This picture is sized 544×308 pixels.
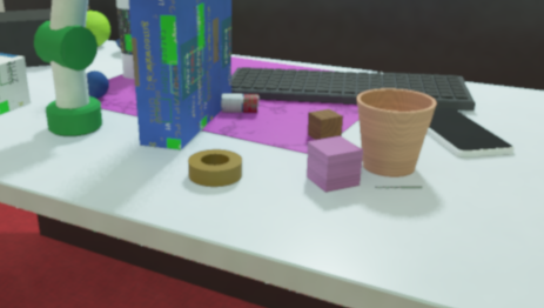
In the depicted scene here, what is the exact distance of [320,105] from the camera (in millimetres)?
880

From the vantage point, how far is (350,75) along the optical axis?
3.154 feet

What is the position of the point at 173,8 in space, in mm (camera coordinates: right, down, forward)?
(-108, -158, 650)

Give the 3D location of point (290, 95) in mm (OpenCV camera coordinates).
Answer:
(26, -85, 888)

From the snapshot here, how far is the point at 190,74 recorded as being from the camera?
0.717 m

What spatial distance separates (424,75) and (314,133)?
29.6 centimetres

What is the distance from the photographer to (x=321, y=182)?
0.631 meters

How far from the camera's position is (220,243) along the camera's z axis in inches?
20.86

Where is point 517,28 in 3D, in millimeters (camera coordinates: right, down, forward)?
(462, -237, 1200)

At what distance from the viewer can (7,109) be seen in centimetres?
83.6

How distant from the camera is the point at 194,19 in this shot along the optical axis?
70.8cm

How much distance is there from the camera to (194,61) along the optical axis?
0.724m

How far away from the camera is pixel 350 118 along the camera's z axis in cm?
83.1
